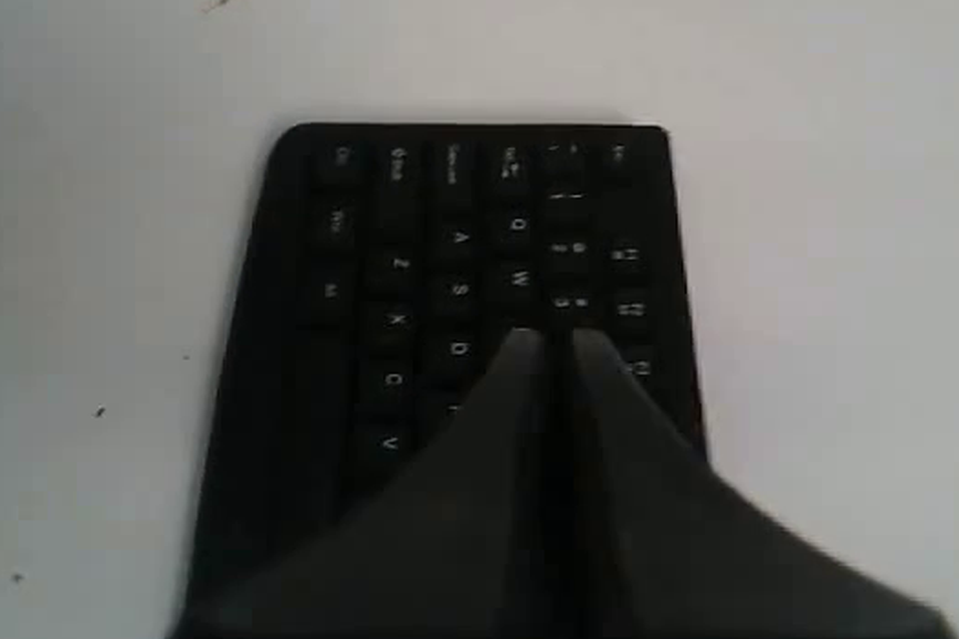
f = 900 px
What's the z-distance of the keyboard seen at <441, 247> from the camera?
That's 0.288 m.

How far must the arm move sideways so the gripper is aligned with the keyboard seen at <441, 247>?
About 0.032 m to the left, I think.

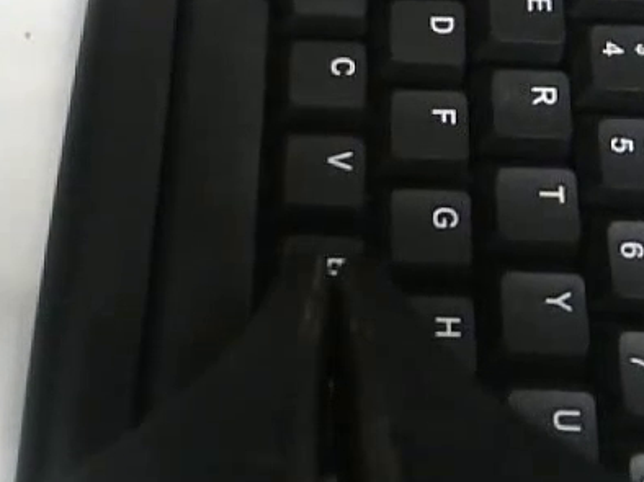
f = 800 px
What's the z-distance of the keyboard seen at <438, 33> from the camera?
That's 0.154 m.

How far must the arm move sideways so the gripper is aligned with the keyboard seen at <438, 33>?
About 0.021 m to the right, I think.

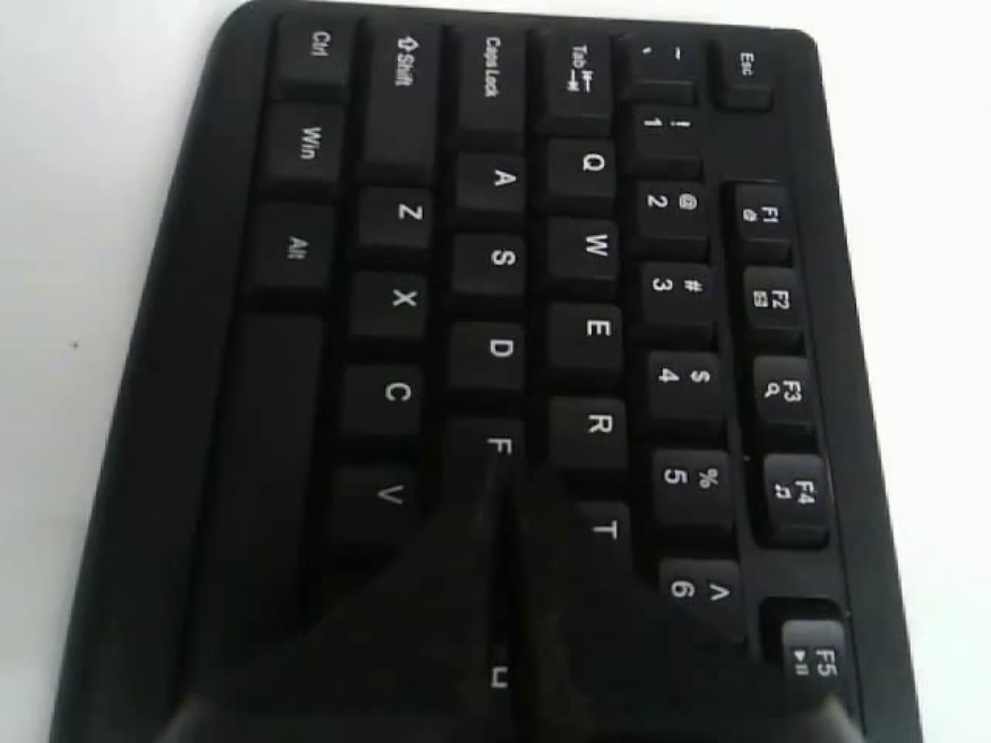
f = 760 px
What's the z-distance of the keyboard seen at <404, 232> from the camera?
That's 0.151 m.

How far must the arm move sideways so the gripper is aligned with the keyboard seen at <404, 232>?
About 0.019 m to the left, I think.

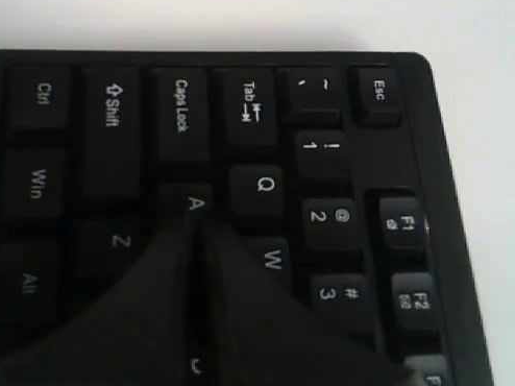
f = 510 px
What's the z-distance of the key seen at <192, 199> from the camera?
That's 0.132 m.

